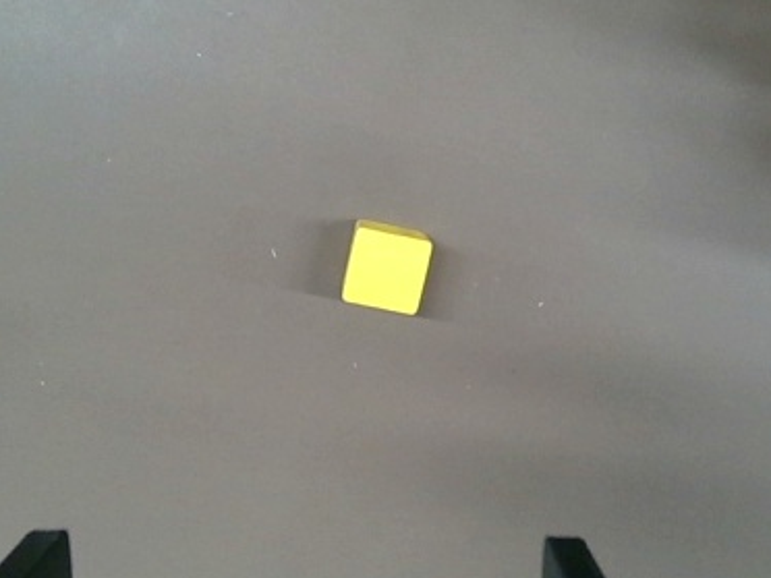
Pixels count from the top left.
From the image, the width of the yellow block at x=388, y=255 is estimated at 51 millimeters.
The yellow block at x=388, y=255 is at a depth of 518 millimeters.
